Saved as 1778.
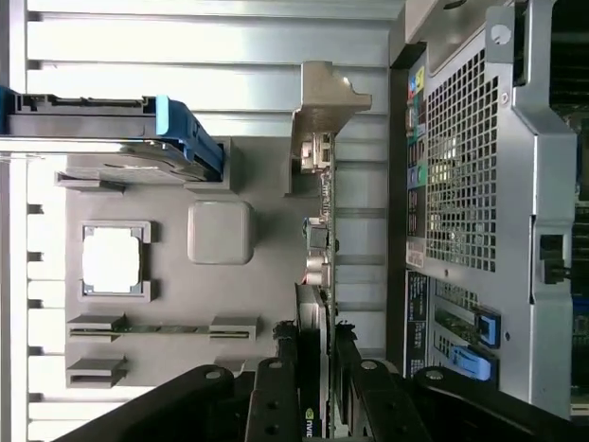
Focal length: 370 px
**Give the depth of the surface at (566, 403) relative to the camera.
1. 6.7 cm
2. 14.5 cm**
2. 14.5 cm

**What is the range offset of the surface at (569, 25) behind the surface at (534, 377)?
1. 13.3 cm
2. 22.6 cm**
1. 13.3 cm

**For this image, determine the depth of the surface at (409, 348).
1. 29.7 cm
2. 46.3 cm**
1. 29.7 cm

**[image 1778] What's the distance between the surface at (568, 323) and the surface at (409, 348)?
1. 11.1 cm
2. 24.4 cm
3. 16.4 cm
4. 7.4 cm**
3. 16.4 cm

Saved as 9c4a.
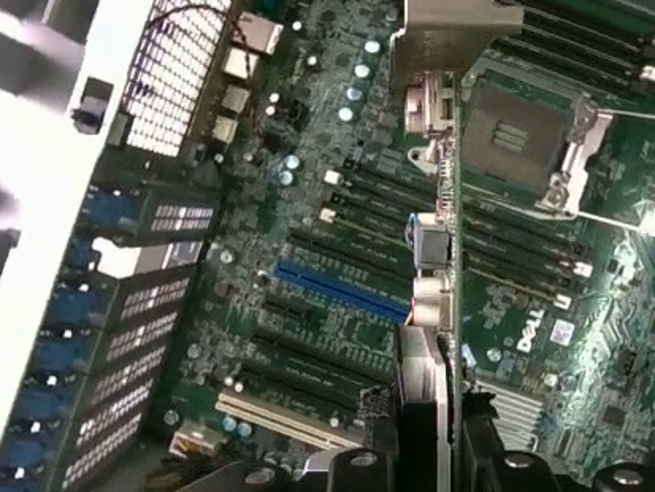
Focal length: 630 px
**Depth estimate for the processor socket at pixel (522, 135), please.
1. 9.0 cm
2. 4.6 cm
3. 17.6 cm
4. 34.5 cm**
4. 34.5 cm

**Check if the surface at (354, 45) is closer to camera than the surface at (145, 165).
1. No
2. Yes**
1. No

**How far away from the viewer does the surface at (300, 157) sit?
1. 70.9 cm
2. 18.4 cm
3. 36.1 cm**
3. 36.1 cm

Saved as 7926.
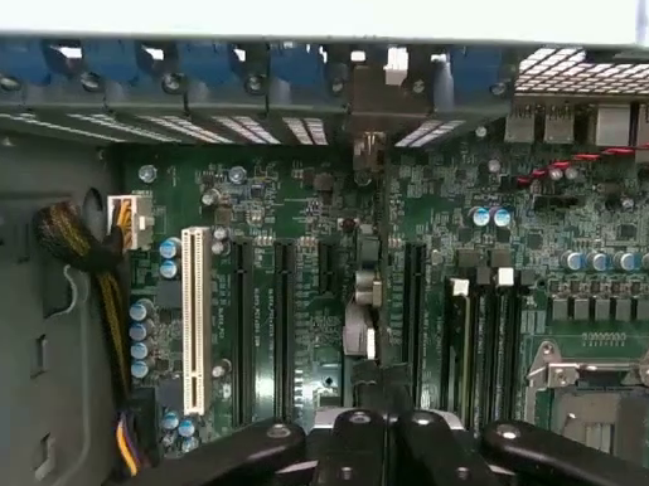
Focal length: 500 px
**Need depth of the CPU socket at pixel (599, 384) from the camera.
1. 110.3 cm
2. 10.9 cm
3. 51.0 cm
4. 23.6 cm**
4. 23.6 cm

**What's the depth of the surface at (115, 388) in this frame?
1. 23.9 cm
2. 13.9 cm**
1. 23.9 cm

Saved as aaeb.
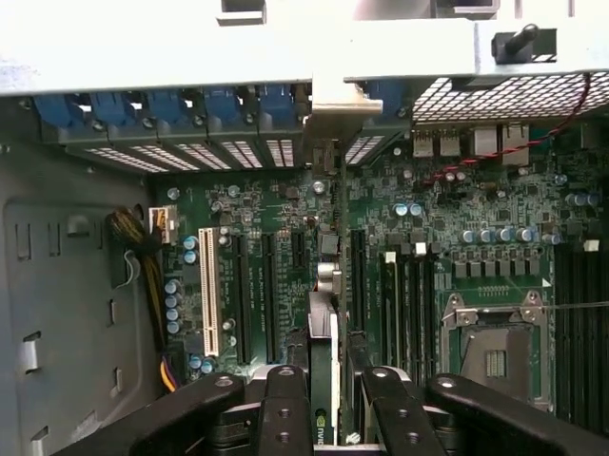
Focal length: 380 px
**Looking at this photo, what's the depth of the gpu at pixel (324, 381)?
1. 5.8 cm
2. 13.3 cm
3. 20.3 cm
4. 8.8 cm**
2. 13.3 cm

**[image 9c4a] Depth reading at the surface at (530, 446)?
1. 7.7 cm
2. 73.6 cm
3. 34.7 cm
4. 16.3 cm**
3. 34.7 cm

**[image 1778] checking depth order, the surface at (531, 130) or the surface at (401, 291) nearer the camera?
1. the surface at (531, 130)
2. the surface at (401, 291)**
1. the surface at (531, 130)

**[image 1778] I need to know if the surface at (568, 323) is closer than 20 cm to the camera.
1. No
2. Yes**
2. Yes

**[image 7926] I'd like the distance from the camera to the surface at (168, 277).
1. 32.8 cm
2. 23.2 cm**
2. 23.2 cm

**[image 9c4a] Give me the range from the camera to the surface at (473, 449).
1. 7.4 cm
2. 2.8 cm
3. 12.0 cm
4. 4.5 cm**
3. 12.0 cm

